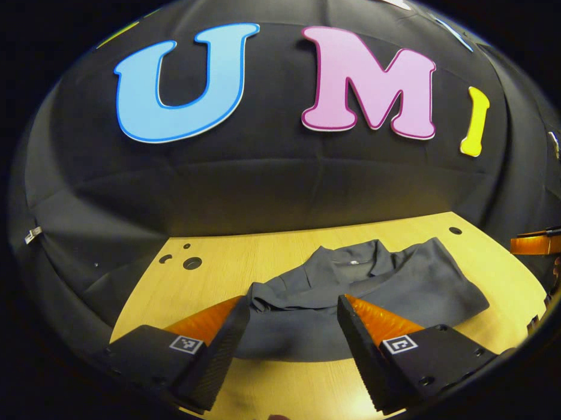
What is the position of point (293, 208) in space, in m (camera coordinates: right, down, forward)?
(0.034, -0.005, 0.495)

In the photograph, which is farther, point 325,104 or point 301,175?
point 301,175

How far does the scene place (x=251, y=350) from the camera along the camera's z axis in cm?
22.1

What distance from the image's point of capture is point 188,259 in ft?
1.503

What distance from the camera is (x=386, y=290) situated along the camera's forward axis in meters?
0.308

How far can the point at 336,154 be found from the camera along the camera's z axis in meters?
0.401

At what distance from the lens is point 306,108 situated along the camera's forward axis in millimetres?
329

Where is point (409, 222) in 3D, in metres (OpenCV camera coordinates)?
(0.435, 0.047, 0.543)

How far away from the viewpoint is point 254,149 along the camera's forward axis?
1.241 feet

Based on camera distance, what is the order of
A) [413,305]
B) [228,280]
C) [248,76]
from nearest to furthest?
1. [413,305]
2. [248,76]
3. [228,280]

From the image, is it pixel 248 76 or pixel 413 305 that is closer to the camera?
pixel 413 305

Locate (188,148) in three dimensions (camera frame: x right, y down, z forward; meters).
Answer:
(-0.195, -0.148, 0.354)

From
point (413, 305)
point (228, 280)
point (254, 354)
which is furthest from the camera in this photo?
point (228, 280)

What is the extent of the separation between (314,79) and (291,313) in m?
0.507

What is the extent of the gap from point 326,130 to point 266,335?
0.454 m

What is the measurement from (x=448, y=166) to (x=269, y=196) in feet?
1.859

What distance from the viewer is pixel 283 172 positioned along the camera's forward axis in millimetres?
422

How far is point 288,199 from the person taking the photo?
47.5 cm

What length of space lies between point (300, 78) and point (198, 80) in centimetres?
19.7

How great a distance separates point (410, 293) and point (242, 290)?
342mm

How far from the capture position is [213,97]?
0.952ft

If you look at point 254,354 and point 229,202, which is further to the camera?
point 229,202

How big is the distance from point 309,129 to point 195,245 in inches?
18.09
